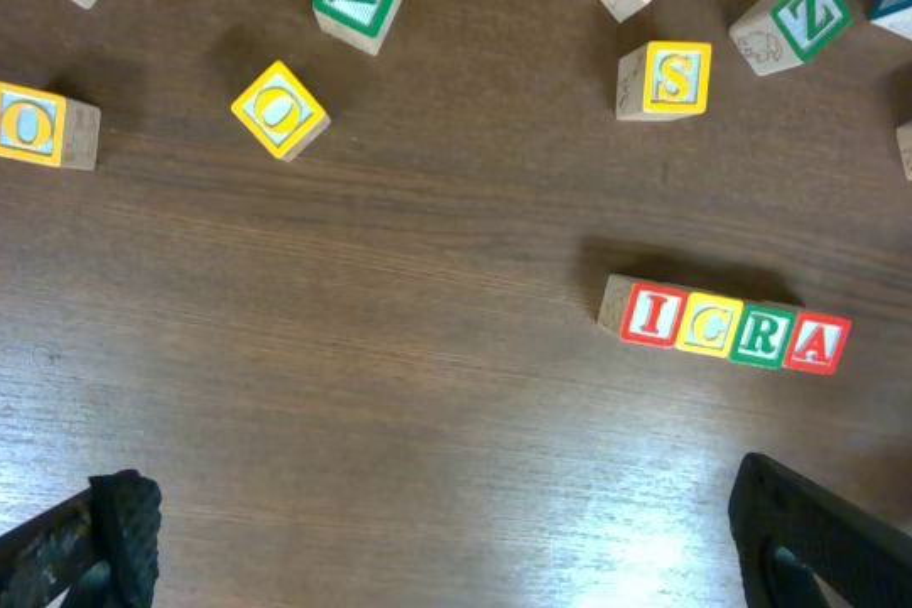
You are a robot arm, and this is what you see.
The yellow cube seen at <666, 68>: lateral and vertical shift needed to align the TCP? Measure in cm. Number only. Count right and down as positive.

(+11.0, -6.0)

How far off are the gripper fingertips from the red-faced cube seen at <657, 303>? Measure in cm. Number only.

21.3

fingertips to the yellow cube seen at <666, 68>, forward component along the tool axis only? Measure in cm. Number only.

20.2

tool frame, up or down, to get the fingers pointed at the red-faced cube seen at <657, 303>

down

